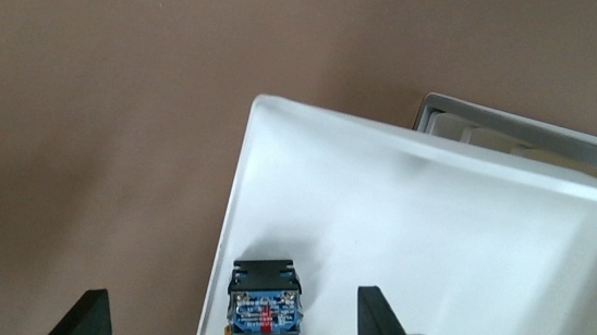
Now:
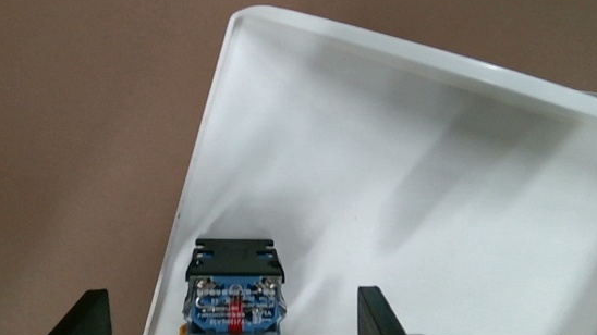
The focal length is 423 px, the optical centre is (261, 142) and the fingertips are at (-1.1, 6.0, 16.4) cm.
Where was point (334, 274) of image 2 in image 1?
[342, 284]
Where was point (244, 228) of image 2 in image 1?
[270, 252]
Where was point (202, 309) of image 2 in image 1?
[241, 315]
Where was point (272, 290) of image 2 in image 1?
[292, 301]
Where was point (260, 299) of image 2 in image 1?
[283, 307]
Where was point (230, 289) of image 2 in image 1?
[261, 300]
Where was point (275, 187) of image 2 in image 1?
[293, 221]
